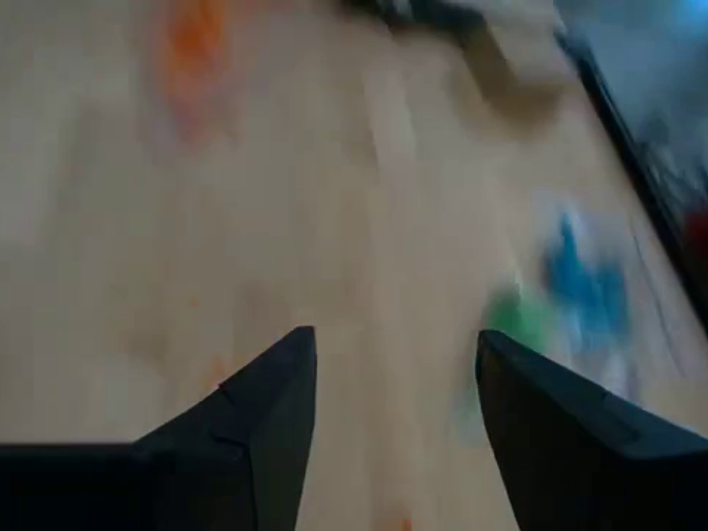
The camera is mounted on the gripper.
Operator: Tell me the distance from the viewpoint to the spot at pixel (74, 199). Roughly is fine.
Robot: Judging by eye, the spot at pixel (74, 199) is 33 centimetres from the camera.
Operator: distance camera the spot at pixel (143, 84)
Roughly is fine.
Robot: In camera coordinates, the spot at pixel (143, 84) has a depth of 41 centimetres.
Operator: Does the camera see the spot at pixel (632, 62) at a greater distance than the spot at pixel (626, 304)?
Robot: Yep
